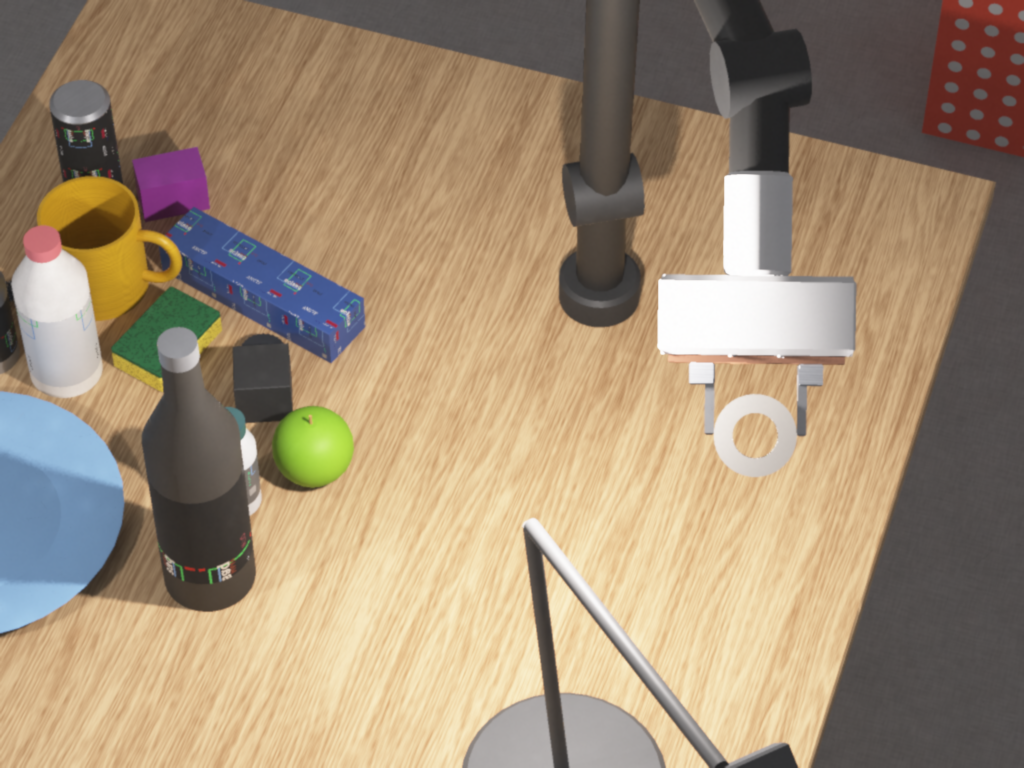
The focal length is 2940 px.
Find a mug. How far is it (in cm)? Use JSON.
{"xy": [106, 241], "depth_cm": 263.5}
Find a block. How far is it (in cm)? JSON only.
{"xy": [171, 184], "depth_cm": 263.4}
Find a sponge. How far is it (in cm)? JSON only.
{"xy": [154, 321], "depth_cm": 255.6}
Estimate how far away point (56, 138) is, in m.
2.594
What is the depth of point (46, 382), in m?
2.524
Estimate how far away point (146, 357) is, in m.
2.531
